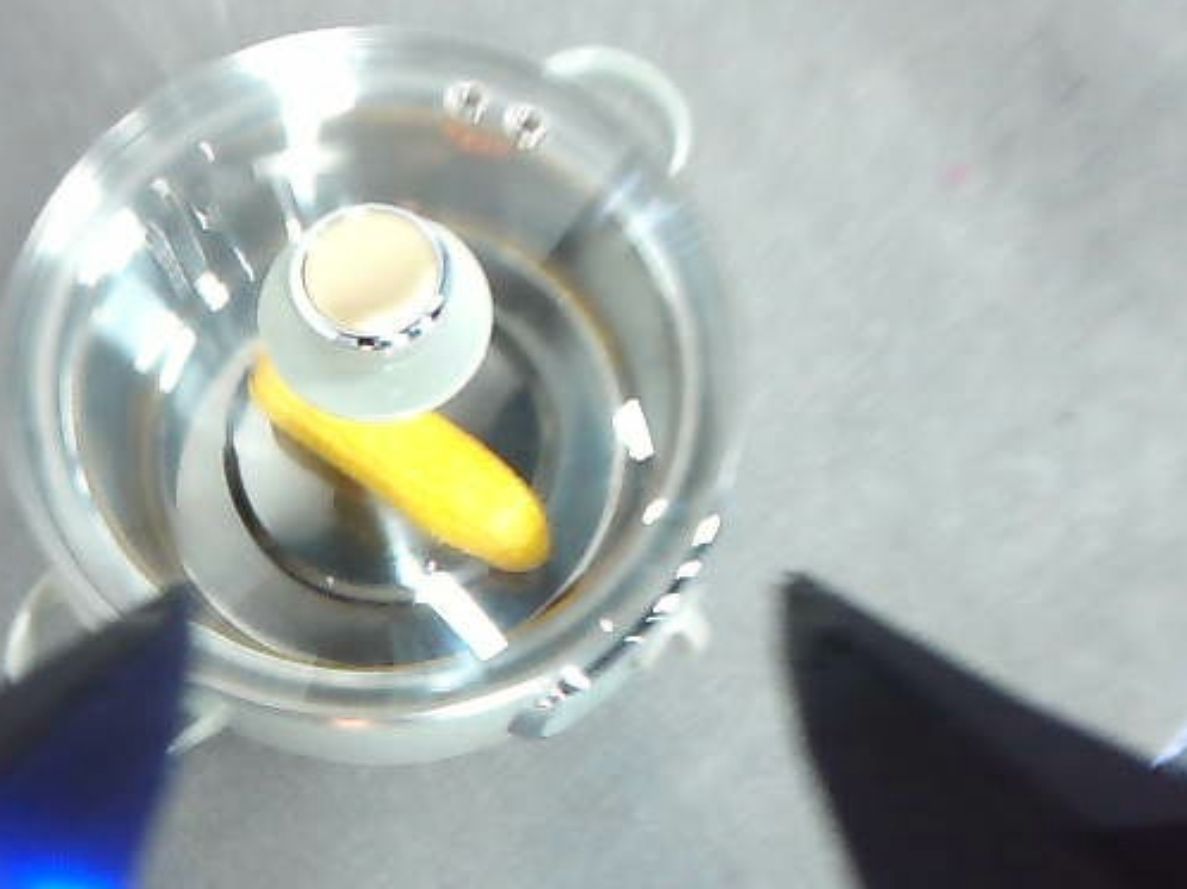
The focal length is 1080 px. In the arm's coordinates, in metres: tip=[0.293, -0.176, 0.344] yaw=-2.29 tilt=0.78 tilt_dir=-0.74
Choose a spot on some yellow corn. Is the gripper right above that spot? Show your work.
Yellow corn: pixel (461, 494)
Spot straight below the gripper: (472, 797)
Error right in the image ≈ -0.005 m
Error up in the image ≈ 0.097 m
Image right, in the arm's axes = (cos(yaw), sin(yaw)) = (cos(-2.29), sin(-2.29)) = (-0.659, -0.752)
Image up, in the arm's axes = (-sin(yaw), cos(yaw)) = (0.752, -0.659)
Move = error right * image right + error up * image up = -0.005 * (-0.659, -0.752) + 0.097 * (0.752, -0.659) = (0.076, -0.060) m
Target = tip + move = (0.293, -0.176) + (0.076, -0.060) = (0.369, -0.236) m
Distance to move = sqrt(0.076^2 + (-0.060)^2) = 0.097 m
Lined up (within 0.02 m)? 0.097 >= 0.02, so no
